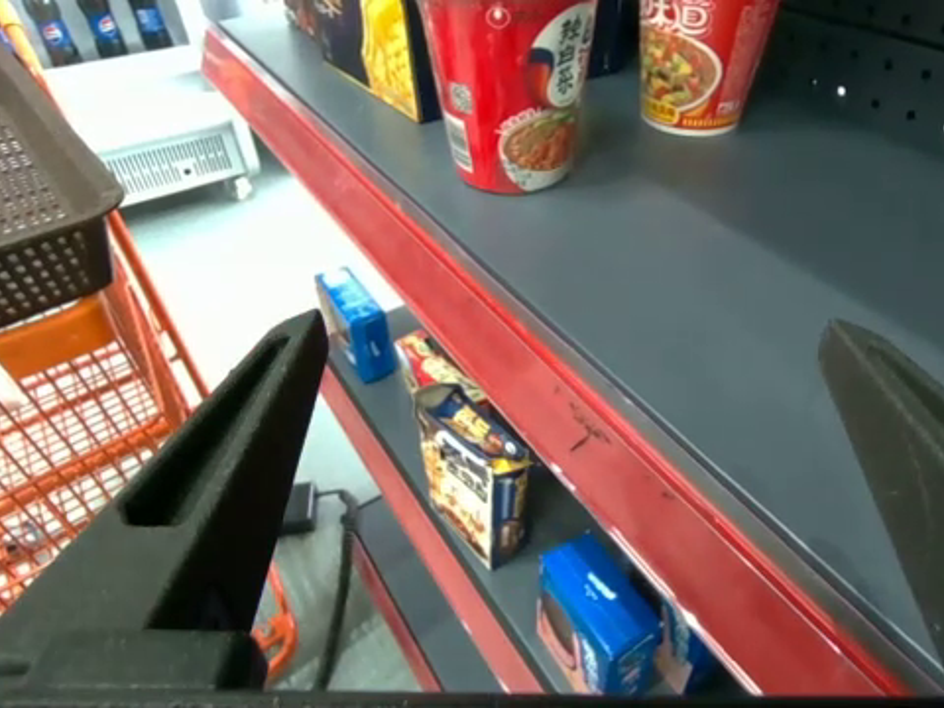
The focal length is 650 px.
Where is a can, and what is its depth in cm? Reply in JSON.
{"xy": [703, 36], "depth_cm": 37.9}
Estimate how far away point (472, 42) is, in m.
0.31
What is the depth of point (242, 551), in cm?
8.7
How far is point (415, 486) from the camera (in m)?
0.73
